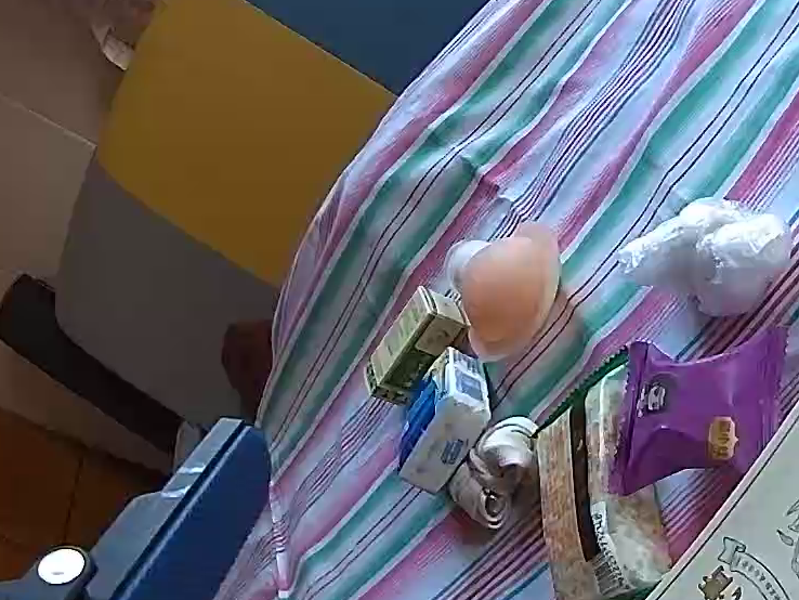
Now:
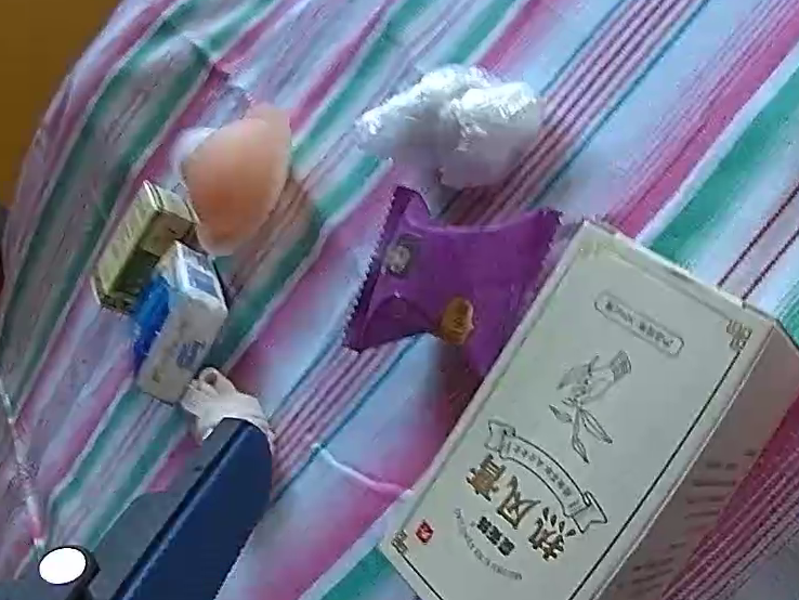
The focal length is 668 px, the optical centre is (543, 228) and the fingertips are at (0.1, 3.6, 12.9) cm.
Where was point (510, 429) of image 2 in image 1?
[741, 546]
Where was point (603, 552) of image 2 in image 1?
out of view
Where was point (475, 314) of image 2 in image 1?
[737, 428]
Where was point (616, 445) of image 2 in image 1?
out of view
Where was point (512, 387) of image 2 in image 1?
[747, 510]
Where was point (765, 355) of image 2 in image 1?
out of view
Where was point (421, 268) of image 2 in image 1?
[679, 398]
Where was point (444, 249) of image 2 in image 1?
[699, 379]
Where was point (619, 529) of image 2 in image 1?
out of view
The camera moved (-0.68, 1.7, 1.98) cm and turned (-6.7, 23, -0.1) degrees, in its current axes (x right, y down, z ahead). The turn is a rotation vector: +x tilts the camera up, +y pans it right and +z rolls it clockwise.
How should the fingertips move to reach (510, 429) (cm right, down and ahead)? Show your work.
In image 1: (741, 546)
Lens distortion: too large to triangulate
Depth ≈ 14.1 cm
Right of the camera ≈ -0.7 cm
Down from the camera ≈ 4.4 cm
From the fingertips = (right, down, depth) − fingertips = (-0.7, 4.4, 14.1) − (0.1, 3.6, 12.9) = (-0.8, 0.8, 1.2) cm
Would the fingertips close on that exact spot? maybe
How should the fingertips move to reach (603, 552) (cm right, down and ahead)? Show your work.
In image 1: out of view, so can't triangulate
Depth ≈ 11.9 cm
Right of the camera ≈ 1.2 cm
Down from the camera ≈ 6.3 cm
From the fingertips = (right, down, depth) − fingertips = (1.2, 6.3, 11.9) − (0.1, 3.6, 12.9) = (1.1, 2.7, -1.0) cm
Would the fingertips close on that exact spot? no
